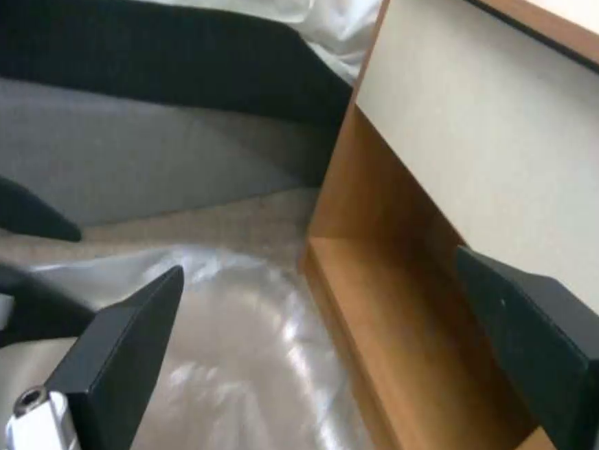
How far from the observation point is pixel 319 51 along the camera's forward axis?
54.3cm

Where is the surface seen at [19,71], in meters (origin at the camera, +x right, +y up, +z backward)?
(-0.348, 0.142, -0.407)

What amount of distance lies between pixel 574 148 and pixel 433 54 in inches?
6.52

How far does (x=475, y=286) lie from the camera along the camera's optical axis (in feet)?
0.375

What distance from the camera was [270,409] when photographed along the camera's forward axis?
0.476m

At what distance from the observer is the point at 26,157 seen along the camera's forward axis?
453 mm

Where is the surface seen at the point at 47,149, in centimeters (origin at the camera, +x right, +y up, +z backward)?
(-35.6, 8.0, -46.3)

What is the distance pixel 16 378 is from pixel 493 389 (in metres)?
0.663

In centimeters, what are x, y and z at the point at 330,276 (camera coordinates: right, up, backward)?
(5.3, -6.8, -58.9)

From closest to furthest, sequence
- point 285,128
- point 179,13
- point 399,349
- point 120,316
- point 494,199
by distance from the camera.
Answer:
point 120,316
point 494,199
point 179,13
point 399,349
point 285,128

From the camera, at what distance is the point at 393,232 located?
28.61 inches

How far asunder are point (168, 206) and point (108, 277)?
150 mm

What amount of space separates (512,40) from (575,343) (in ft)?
0.987

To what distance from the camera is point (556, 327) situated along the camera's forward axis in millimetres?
80

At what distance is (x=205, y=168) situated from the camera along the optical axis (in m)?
0.641

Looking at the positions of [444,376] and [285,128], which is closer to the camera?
[444,376]

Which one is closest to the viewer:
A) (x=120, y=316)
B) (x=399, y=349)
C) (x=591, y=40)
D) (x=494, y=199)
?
(x=120, y=316)

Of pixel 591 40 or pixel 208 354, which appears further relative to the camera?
pixel 208 354

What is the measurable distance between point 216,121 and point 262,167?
6.58 inches

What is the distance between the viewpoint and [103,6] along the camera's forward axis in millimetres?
387

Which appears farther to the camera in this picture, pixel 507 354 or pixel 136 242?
pixel 136 242

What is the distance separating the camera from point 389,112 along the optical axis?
1.484 ft

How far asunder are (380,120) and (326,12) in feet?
0.503
